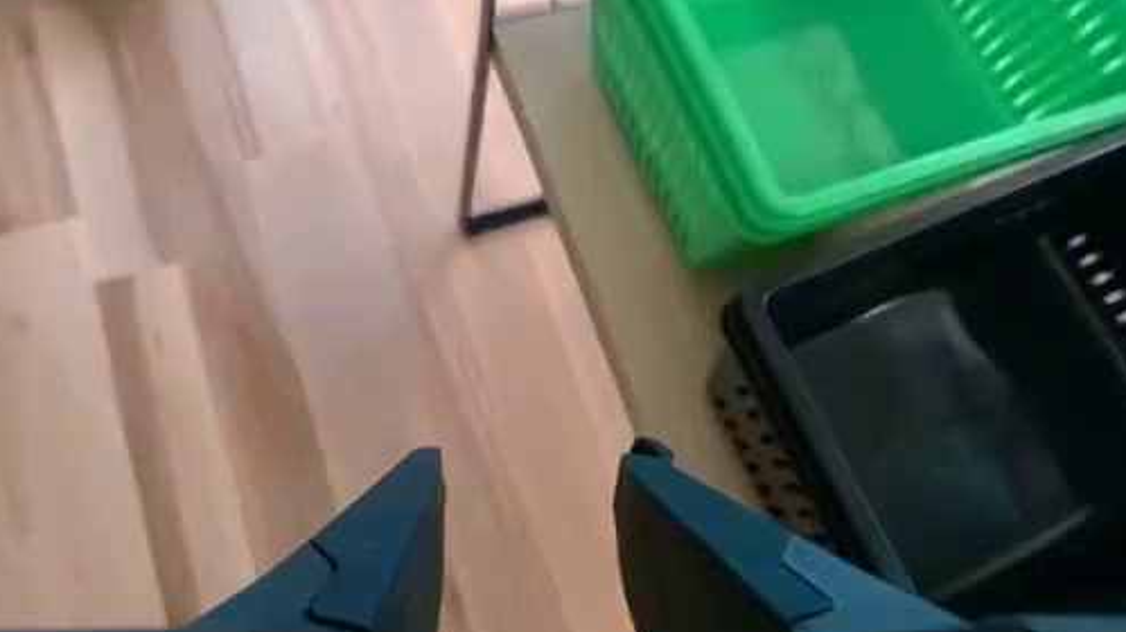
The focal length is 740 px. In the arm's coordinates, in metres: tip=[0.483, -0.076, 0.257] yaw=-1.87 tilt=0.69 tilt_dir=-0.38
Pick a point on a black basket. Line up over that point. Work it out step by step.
Black basket: pixel (987, 301)
Spot straight below the gripper: (451, 565)
Offset right in the image ~ 0.185 m
Offset up in the image ~ 0.085 m
Image right, in the arm's axes = (cos(yaw), sin(yaw)) = (cos(-1.87), sin(-1.87)) = (-0.295, -0.956)
Image up, in the arm's axes = (-sin(yaw), cos(yaw)) = (0.956, -0.295)
Move = offset right * image right + offset up * image up = 0.185 * (-0.295, -0.956) + 0.085 * (0.956, -0.295) = (0.027, -0.202) m
Target = tip + move = (0.483, -0.076) + (0.027, -0.202) = (0.510, -0.278) m
Length of the move = sqrt(0.027**2 + (-0.202)**2) = 0.204 m
Lined up already (within 0.02 m)? 0.204 >= 0.02, so no
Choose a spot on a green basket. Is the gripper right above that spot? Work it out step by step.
Green basket: pixel (1003, 59)
Spot straight below the gripper: (451, 565)
Offset right in the image ~ 0.203 m
Offset up in the image ~ 0.180 m
Image right, in the arm's axes = (cos(yaw), sin(yaw)) = (cos(-1.87), sin(-1.87)) = (-0.295, -0.956)
Image up, in the arm's axes = (-sin(yaw), cos(yaw)) = (0.956, -0.295)
Move = offset right * image right + offset up * image up = 0.203 * (-0.295, -0.956) + 0.180 * (0.956, -0.295) = (0.112, -0.247) m
Target = tip + move = (0.483, -0.076) + (0.112, -0.247) = (0.595, -0.323) m
Length of the move = sqrt(0.112**2 + (-0.247)**2) = 0.271 m
Lined up (within 0.02 m)? 0.271 >= 0.02, so no
